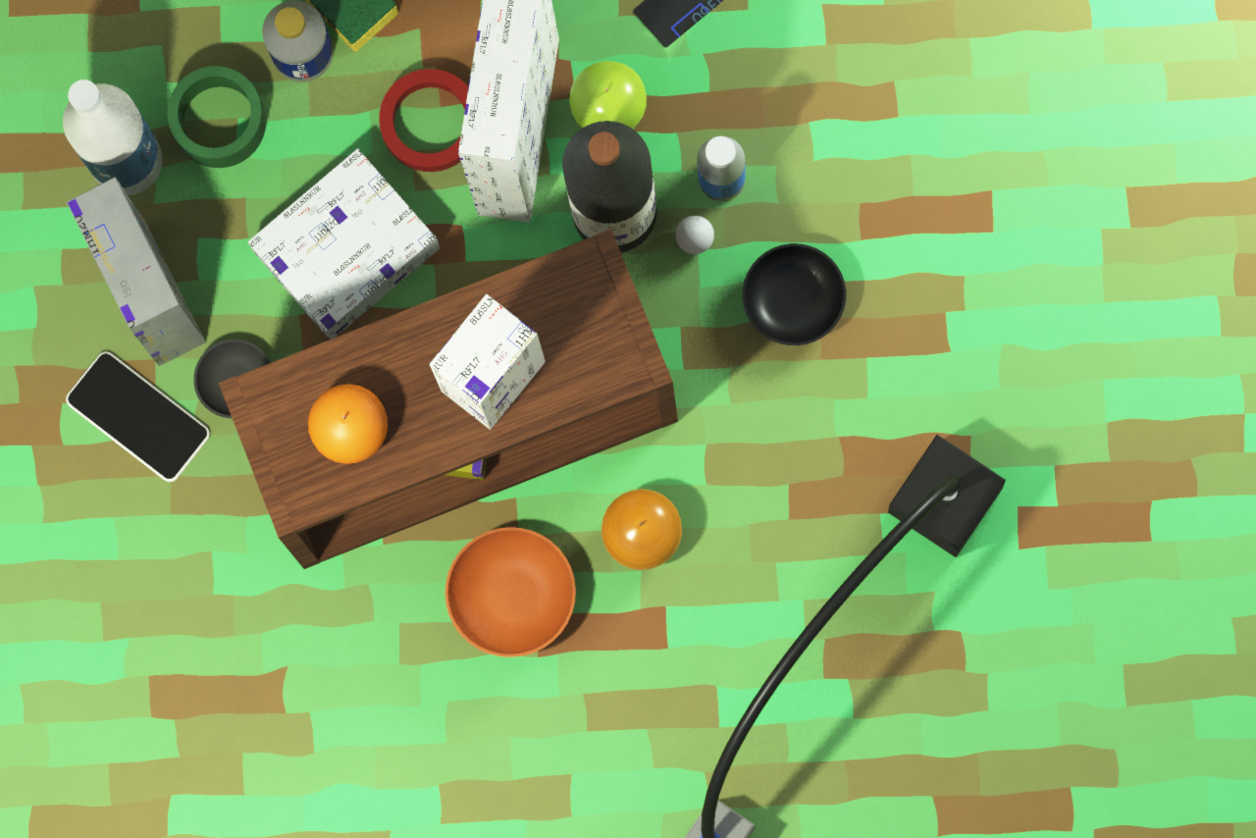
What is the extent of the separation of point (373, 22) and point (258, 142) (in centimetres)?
17.4

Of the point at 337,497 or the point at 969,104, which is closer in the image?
the point at 337,497

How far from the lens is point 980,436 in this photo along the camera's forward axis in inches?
185.13

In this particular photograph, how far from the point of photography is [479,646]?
4643 mm

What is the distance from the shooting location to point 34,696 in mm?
4691

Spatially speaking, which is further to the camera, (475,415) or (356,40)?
(356,40)

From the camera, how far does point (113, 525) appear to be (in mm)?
4716

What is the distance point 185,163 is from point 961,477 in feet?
2.870

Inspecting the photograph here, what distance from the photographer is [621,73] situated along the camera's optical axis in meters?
4.706

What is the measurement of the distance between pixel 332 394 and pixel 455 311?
16.0 cm

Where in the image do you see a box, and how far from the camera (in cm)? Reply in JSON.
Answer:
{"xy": [343, 244], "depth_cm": 469.8}

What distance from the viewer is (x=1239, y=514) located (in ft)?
15.359

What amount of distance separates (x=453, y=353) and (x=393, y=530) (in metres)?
0.419

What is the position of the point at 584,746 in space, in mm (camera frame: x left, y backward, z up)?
(45, -4665, -334)

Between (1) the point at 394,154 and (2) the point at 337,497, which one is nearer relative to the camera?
(2) the point at 337,497

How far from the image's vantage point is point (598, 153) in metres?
4.444

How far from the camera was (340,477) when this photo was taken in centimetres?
446.4

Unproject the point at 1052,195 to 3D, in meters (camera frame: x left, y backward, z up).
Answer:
(-0.440, -4.740, 0.231)
